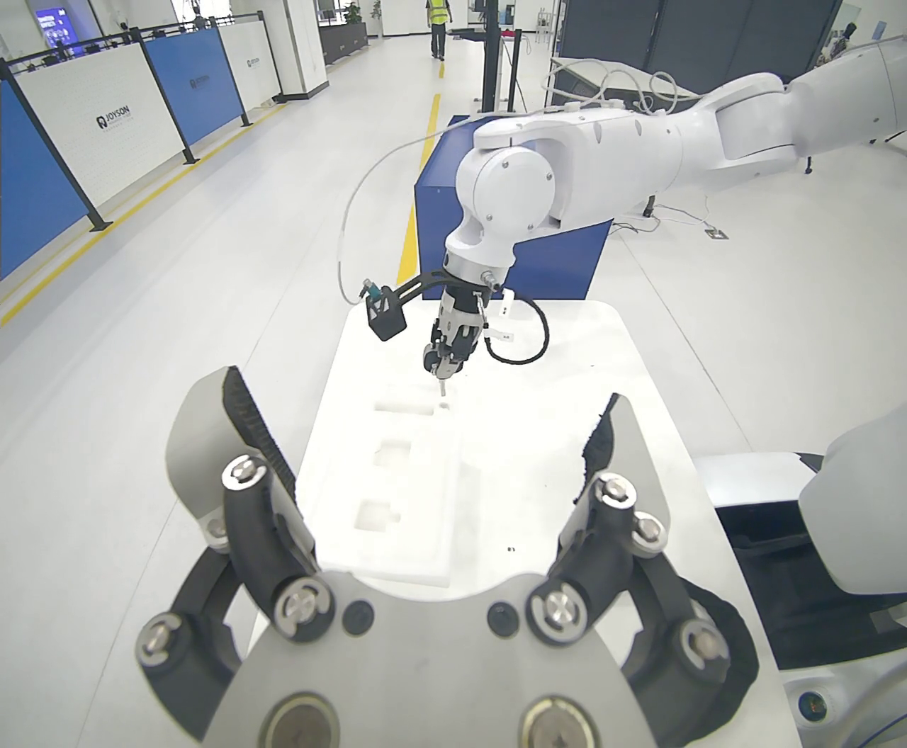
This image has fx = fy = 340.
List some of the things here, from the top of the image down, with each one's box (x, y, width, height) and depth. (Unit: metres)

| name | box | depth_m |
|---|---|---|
| green potted plant | [344, 3, 19, 21] | 5.357 |
| white partition panel | [220, 21, 60, 90] | 4.156 |
| dark gray cabinet | [319, 23, 49, 41] | 5.488 |
| blue partition panel | [146, 29, 97, 115] | 3.286 |
| white partition panel | [17, 44, 166, 161] | 2.465 |
| blue partition panel | [415, 122, 196, 178] | 0.757 |
| white foam tray | [306, 387, 155, 199] | 0.446 |

